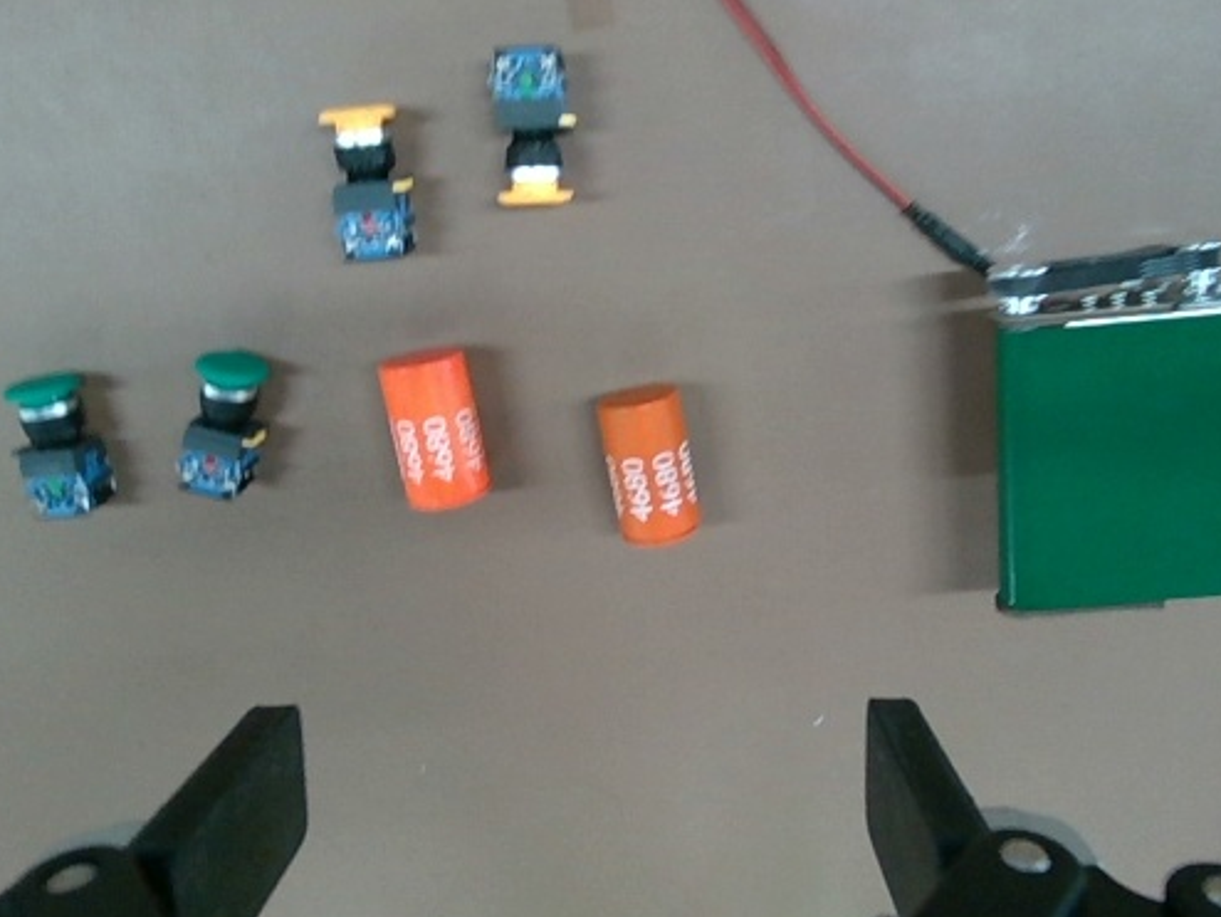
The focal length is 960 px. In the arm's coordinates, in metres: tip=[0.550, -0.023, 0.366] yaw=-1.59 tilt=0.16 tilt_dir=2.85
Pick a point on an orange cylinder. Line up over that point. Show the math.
Orange cylinder: at (426, 386)
Where the gripper would land: (660, 308)
Gap right in the picture ≈ -0.120 m
Gap up in the picture ≈ -0.032 m
Picture right, in the arm's axes = (cos(yaw), sin(yaw)) = (cos(-1.59), sin(-1.59)) = (-0.019, -1.000)
Picture up, in the arm's axes = (-sin(yaw), cos(yaw)) = (1.000, -0.019)
Move = gap right × picture right + gap up × picture up = -0.120 × (-0.019, -1.000) + (-0.032) × (1.000, -0.019) = (-0.030, 0.121) m
Goal = tip + move = (0.550, -0.023) + (-0.030, 0.121) = (0.520, 0.098) m
Length of the move = √((-0.030)² + 0.121²) = 0.125 m
Lined up before moving (within 0.02 m)? 0.125 ≥ 0.02, so no
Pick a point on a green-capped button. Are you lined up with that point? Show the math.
Green-capped button: at (228, 369)
Where the gripper would land: (660, 308)
Gap right in the picture ≈ -0.234 m
Gap up in the picture ≈ -0.025 m
Picture right, in the arm's axes = (cos(yaw), sin(yaw)) = (cos(-1.59), sin(-1.59)) = (-0.019, -1.000)
Picture up, in the arm's axes = (-sin(yaw), cos(yaw)) = (1.000, -0.019)
Move = gap right × picture right + gap up × picture up = -0.234 × (-0.019, -1.000) + (-0.025) × (1.000, -0.019) = (-0.021, 0.234) m
Goal = tip + move = (0.550, -0.023) + (-0.021, 0.234) = (0.529, 0.211) m
Length of the move = √((-0.021)² + 0.234²) = 0.235 m
Lined up (within 0.02 m)? 0.235 ≥ 0.02, so no
